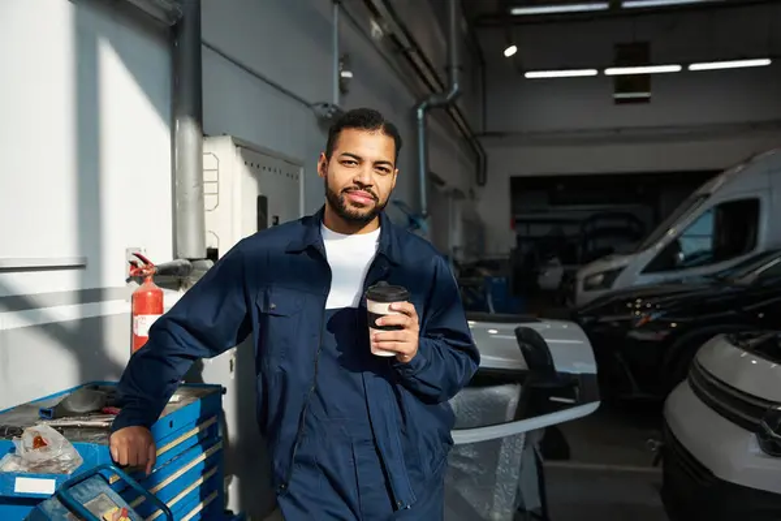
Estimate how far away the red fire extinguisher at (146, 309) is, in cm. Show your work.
Opposite edges: (136, 252), (138, 349)
Physical size ≈ 34.2 cm
Apparent size = √((138 - 136)² + (349 - 252)²) = 97 px
Focal length ≈ 630 px
Depth = focal length × physical size / apparent size = 630 × 34.2 / 97 = 222.1 cm
